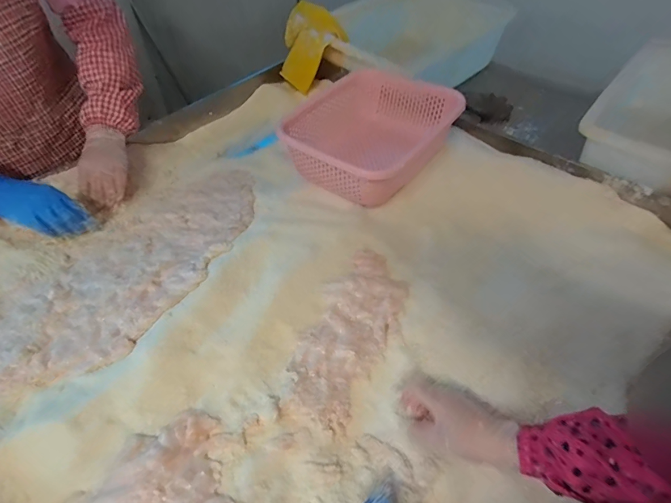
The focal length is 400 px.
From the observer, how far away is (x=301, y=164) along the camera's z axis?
0.72 meters

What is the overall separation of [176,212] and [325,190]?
27.5cm

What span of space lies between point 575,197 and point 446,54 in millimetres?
713

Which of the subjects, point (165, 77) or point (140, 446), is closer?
point (140, 446)

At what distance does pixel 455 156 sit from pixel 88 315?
0.72 m

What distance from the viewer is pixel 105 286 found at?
579mm

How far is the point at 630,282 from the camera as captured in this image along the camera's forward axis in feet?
2.14

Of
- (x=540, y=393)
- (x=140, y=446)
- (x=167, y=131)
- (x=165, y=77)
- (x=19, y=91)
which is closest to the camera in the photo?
(x=140, y=446)

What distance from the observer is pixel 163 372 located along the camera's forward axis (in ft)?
1.60

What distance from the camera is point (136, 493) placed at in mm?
412

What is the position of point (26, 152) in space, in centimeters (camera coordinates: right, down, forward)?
(-62.8, -20.1, 79.0)

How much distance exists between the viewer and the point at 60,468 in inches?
17.19

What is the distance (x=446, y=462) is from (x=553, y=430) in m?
0.14

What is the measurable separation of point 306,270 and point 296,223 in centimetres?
9.8

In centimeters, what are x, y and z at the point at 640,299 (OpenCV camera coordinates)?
(47.1, 7.5, 62.7)

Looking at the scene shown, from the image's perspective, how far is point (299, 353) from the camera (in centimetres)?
53.9

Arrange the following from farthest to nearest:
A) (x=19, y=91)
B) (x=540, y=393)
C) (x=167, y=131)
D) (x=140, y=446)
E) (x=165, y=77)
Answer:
(x=165, y=77), (x=167, y=131), (x=19, y=91), (x=540, y=393), (x=140, y=446)

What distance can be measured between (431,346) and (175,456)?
361 mm

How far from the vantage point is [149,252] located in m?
0.64

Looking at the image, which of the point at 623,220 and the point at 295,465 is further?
the point at 623,220

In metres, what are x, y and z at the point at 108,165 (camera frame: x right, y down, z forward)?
(-0.429, -0.161, 0.739)

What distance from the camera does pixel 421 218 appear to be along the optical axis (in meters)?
0.78

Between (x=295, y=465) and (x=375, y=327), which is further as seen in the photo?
(x=375, y=327)
